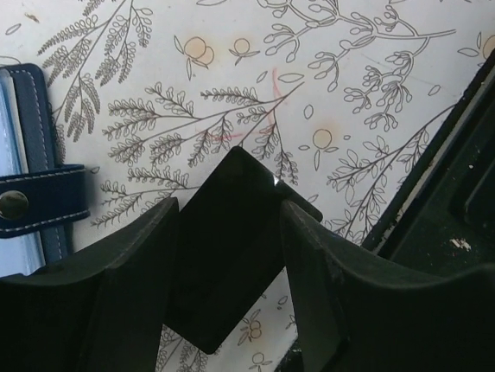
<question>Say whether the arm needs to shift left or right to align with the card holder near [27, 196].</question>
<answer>Left.</answer>
